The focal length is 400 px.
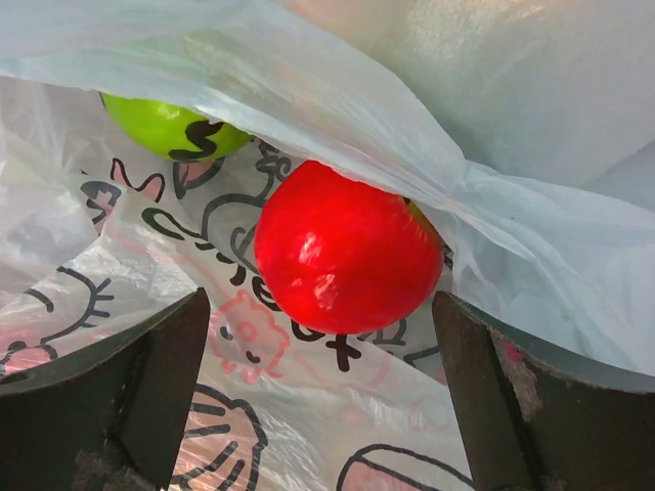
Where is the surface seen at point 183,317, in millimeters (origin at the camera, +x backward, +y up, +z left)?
(-123, -22, 44)

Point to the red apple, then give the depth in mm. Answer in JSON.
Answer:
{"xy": [348, 251], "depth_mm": 147}

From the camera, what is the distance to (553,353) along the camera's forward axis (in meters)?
0.09

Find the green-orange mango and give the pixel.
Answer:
(164, 123)

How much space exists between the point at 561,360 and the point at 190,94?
120 mm

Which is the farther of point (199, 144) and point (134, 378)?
point (199, 144)

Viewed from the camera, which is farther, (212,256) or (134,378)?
(212,256)

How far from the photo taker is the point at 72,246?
0.19 metres

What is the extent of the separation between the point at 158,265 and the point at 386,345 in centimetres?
12.8

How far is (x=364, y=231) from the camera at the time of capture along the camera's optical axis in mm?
146

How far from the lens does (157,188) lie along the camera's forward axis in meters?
0.27

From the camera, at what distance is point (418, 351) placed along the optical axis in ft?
0.72

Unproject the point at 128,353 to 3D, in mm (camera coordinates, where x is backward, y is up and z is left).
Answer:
(-90, -24, 45)

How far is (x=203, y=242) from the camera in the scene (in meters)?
0.20

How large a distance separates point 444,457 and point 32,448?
0.14m

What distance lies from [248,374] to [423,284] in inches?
3.13

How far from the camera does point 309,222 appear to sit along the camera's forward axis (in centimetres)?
15.0

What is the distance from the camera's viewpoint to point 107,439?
8.0 cm
